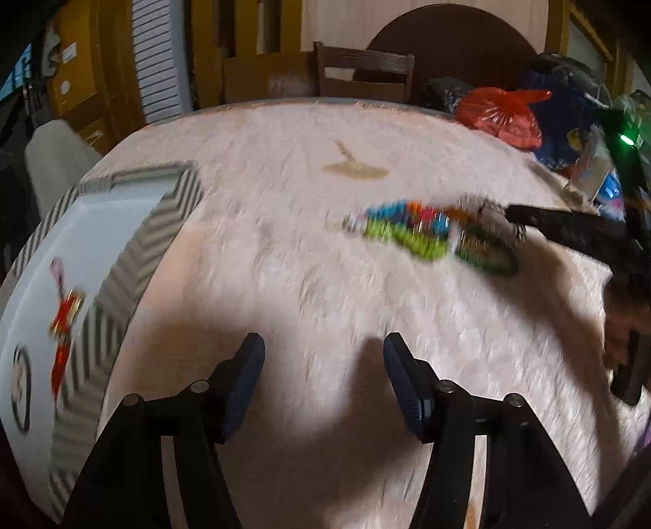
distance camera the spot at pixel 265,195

214 millimeters.

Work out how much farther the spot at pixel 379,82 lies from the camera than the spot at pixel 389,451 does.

709 millimeters.

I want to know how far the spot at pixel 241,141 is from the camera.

301 millimeters.

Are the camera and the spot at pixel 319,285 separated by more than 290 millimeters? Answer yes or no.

No.

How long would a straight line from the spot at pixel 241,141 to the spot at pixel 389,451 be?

369 millimeters.

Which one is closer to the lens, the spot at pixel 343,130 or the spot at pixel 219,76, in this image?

The spot at pixel 343,130.

